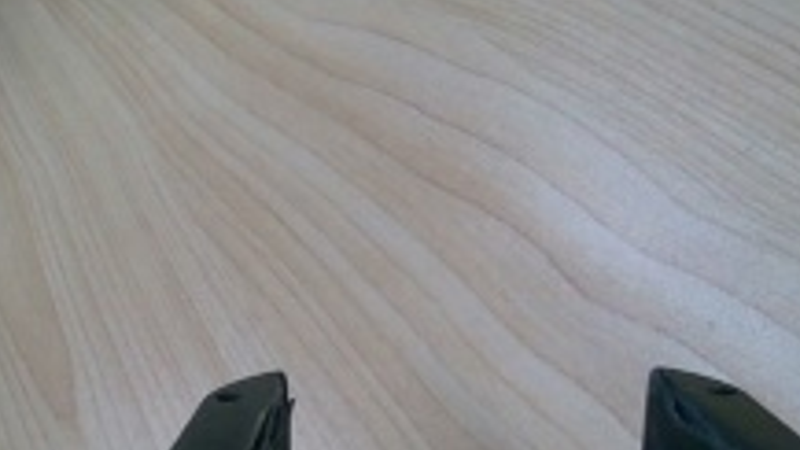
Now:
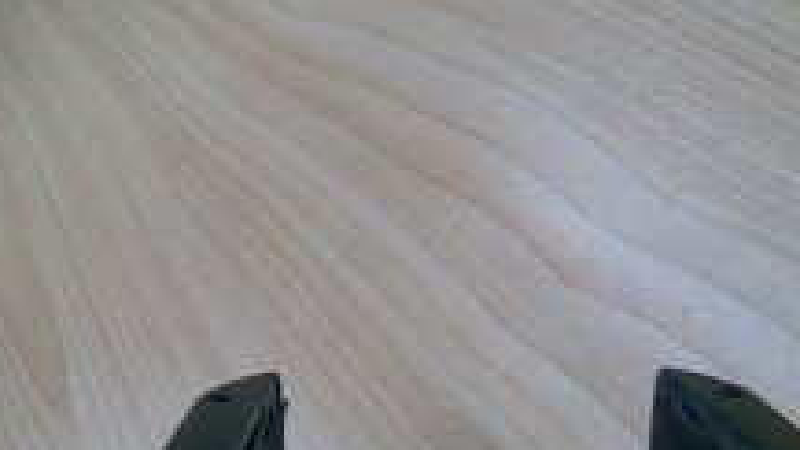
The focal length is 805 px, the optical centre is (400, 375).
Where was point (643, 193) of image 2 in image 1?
[664, 204]
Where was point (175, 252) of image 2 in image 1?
[184, 263]
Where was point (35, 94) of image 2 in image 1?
[42, 99]
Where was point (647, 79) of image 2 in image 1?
[667, 84]
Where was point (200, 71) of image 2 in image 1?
[209, 76]
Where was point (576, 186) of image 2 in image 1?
[595, 196]
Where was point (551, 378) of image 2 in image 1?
[570, 396]
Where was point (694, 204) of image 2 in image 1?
[718, 216]
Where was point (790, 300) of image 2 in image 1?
out of view
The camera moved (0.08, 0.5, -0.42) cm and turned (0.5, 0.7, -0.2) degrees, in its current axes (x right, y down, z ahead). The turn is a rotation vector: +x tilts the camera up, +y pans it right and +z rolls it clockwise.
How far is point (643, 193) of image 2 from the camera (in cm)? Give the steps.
Match in image 1: (664, 204)
Lens distortion: small
Corrected for the turn = (664, 204) rotated by (-0.5, -0.7, 0.2) degrees = (653, 213)
Parallax in y = 213 - 193 = 20 px
Pixels from centre = 213 - 375 = -162 px
Depth = (focal length * move down - pixels from centre * move ahead) / parallax = (805 * 0.5 - (-162) * (-0.42)) / 20 = (402.5 - 68.04) / 20 = 334.46 / 20 = 16.7 cm
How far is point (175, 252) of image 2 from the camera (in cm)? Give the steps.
Match in image 1: (184, 263)
Lens distortion: small
Corrected for the turn = (184, 263) rotated by (-0.5, -0.7, 0.2) degrees = (174, 269)
Parallax in y = 269 - 252 = 17 px
Pixels from centre = 269 - 375 = -106 px
Depth = (focal length * move down - pixels from centre * move ahead) / parallax = (805 * 0.5 - (-106) * (-0.42)) / 17 = (402.5 - 44.52) / 17 = 357.98 / 17 = 21.1 cm
